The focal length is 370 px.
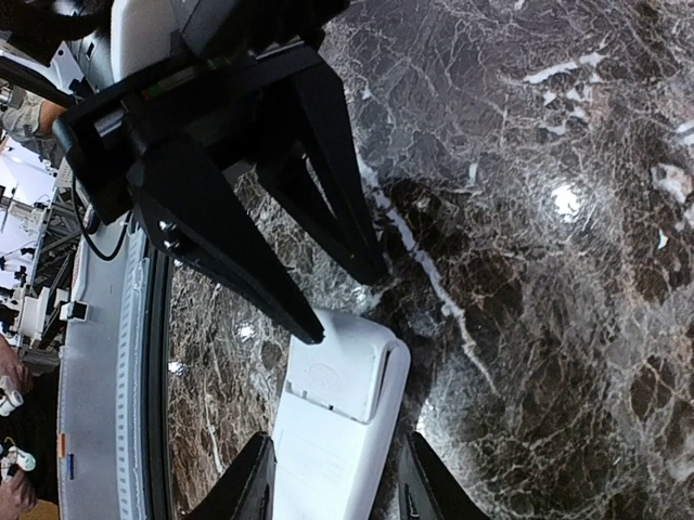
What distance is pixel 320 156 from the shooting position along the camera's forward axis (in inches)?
4.67

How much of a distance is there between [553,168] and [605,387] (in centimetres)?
8.2

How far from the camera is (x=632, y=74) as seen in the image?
10.5 cm

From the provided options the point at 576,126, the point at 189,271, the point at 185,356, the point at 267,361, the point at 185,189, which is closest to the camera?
the point at 185,189

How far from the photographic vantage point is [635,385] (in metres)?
0.085

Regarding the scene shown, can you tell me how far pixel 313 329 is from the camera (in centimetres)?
11.8

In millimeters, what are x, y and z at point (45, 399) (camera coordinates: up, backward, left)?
(-342, -680, 722)

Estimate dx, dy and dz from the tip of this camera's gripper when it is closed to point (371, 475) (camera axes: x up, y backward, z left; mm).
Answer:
(-28, -29, -13)

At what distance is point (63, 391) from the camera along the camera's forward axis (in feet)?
1.719

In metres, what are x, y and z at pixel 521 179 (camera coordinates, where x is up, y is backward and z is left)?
(0.032, -0.131, -0.072)

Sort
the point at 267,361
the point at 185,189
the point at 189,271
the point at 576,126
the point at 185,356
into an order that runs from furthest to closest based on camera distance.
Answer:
the point at 189,271 → the point at 185,356 → the point at 267,361 → the point at 576,126 → the point at 185,189

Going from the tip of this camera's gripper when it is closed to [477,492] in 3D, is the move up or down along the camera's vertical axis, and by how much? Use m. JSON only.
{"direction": "down", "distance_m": 0.029}

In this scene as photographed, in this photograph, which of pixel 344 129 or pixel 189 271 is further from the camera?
pixel 189 271

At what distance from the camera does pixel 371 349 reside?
127 mm

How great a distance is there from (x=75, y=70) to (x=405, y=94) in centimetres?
34.4

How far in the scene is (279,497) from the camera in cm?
14.1

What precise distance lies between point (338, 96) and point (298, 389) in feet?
0.379

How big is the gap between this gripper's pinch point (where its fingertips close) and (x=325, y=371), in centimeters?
4.8

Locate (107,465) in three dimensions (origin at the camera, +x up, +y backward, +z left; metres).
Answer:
(-0.223, -0.311, 0.250)

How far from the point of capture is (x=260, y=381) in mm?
194

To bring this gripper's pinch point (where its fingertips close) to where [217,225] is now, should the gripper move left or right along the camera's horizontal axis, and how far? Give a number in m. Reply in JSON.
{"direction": "left", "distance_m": 0.033}

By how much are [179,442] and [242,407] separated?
3.32 inches

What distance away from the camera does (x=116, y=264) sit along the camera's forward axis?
42.9 centimetres

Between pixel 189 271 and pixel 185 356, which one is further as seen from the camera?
pixel 189 271

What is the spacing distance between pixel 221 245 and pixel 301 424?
8.6cm

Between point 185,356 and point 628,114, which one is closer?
point 628,114

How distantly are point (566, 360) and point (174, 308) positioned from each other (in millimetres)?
280
